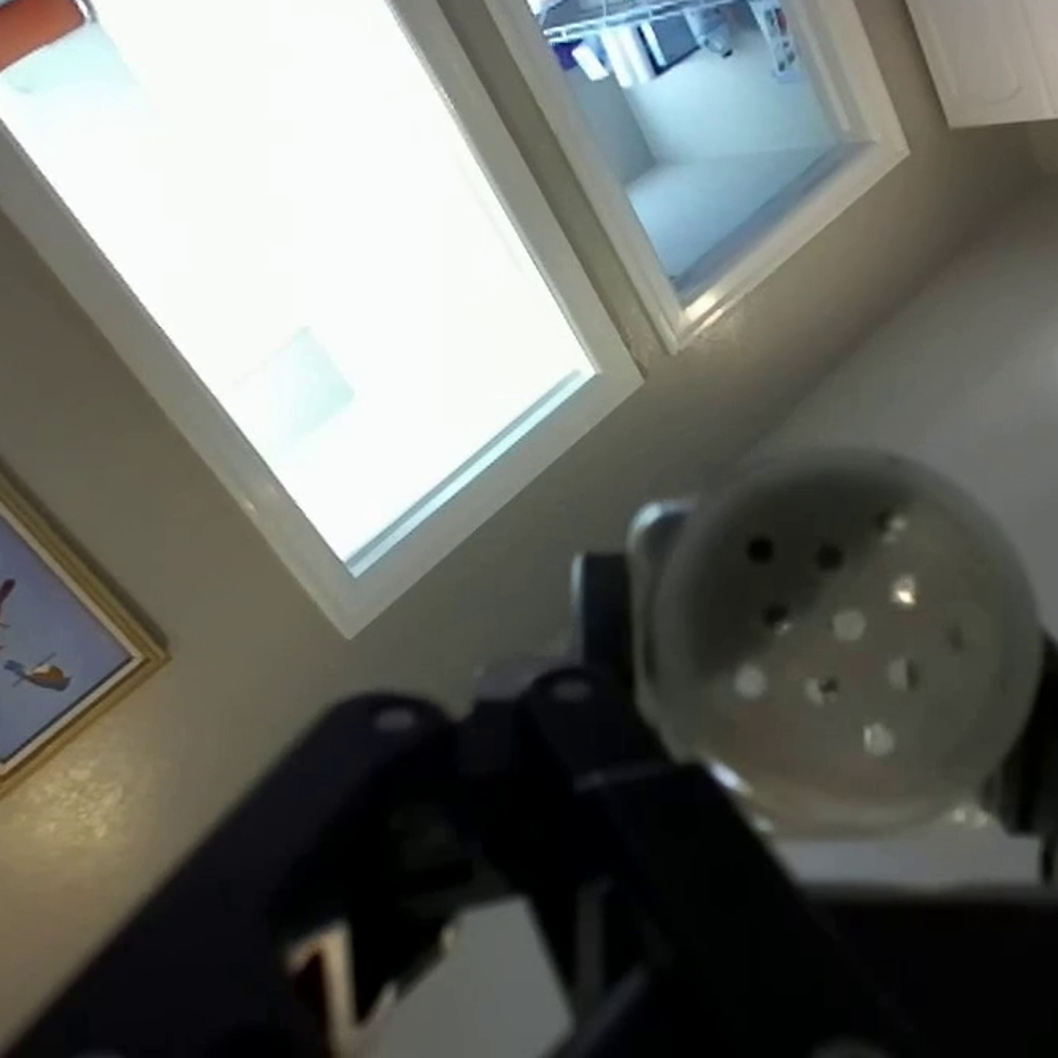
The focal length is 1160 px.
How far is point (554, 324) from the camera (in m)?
2.712
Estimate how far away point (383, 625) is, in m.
2.447
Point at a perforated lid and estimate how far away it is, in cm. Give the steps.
Pixel: (843, 647)
Edges: (642, 652), (1040, 632)
Apparent span = sqrt((1040 - 642)^2 + (652 - 632)^2) = 399 px
Actual span: about 4.6 cm
Depth = focal length * actual span / apparent span = 1160 * 4.6 / 399 = 13.4 cm
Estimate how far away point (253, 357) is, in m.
2.837
